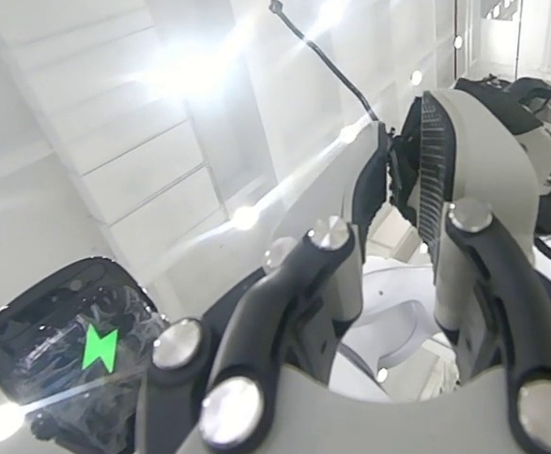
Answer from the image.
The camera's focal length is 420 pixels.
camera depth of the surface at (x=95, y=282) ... 0.6 metres
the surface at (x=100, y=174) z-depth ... 5.2 metres
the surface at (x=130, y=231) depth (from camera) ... 5.7 metres
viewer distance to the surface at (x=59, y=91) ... 4.6 metres
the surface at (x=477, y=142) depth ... 0.1 metres
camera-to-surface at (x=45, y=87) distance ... 4.6 metres
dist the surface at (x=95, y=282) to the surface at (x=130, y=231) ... 5.3 metres
